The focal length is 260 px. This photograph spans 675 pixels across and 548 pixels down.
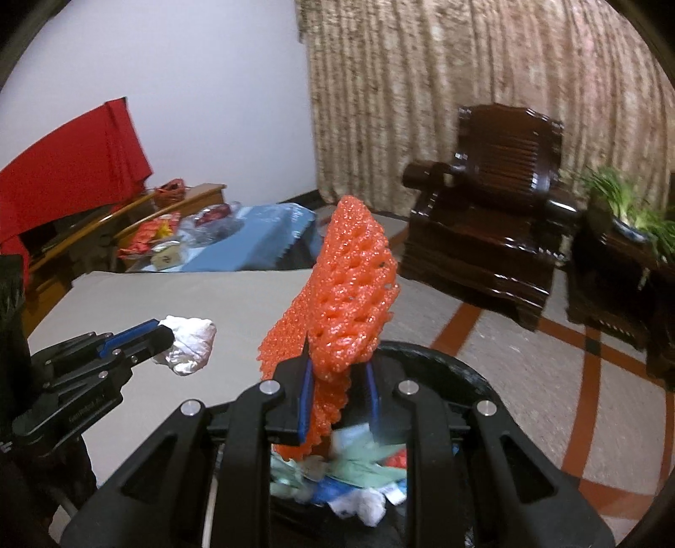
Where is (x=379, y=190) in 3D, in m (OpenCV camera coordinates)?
(0.362, -0.767, 2.194)

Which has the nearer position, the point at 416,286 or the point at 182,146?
the point at 416,286

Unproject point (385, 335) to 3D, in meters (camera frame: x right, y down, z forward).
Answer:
(0.198, 0.249, 1.061)

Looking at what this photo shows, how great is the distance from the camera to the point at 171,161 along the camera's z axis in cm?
150.0

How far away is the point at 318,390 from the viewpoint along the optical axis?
107 mm

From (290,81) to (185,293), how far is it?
233.6cm

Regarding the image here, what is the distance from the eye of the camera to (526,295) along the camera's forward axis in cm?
89.7

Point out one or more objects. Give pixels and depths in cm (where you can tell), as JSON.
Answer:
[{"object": "black-lined trash bin", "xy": [471, 374], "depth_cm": 28.6}, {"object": "green plant", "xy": [624, 202]}]

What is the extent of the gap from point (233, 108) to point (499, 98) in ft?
6.54

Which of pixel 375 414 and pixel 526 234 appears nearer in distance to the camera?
pixel 375 414

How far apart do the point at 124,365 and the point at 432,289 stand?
1325mm

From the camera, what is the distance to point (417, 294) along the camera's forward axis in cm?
127.0

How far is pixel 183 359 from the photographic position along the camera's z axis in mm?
156

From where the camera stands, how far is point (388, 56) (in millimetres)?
1467

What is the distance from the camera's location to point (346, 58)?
1.66 meters

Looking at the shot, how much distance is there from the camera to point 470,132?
126.8 cm

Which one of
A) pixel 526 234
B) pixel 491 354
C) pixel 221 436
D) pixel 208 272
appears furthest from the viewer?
pixel 526 234

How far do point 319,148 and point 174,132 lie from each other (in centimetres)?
144.7
